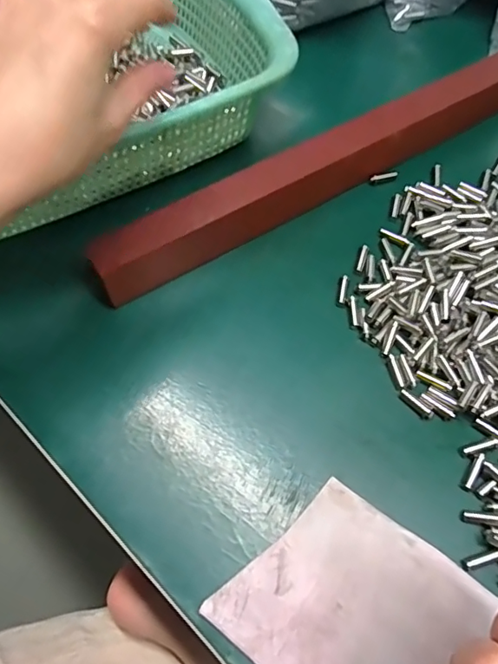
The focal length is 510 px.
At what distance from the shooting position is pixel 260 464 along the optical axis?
27.7 centimetres

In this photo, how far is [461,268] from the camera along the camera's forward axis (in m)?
0.33

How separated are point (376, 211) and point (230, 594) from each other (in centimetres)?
25.9

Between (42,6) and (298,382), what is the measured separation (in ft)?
0.71

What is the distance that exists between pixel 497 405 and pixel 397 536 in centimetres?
9.1

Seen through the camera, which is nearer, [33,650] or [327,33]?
[33,650]

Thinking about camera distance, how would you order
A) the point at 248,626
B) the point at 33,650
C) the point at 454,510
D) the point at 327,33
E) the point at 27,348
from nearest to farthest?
1. the point at 248,626
2. the point at 454,510
3. the point at 27,348
4. the point at 33,650
5. the point at 327,33

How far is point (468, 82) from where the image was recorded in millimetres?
375

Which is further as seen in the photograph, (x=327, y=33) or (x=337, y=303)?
(x=327, y=33)

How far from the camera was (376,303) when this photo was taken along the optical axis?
31.9 centimetres

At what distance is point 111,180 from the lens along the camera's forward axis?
33.7 centimetres

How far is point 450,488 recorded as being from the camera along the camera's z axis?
0.27 metres

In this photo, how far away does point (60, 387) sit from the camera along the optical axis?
305 mm

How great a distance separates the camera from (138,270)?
12.28 inches

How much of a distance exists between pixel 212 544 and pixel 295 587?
0.148 feet

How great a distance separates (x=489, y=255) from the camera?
0.33 metres

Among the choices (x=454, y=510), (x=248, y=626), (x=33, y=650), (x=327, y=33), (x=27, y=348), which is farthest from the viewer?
(x=327, y=33)

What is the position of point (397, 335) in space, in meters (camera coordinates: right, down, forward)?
(0.090, 0.002, 0.308)

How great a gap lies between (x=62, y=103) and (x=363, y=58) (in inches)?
15.62

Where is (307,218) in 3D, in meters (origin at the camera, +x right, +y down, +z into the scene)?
(0.041, -0.080, 0.359)

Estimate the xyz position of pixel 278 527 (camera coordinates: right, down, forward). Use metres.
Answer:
(0.015, 0.099, 0.261)

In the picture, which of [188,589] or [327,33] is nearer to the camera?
[188,589]

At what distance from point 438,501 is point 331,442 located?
0.203ft
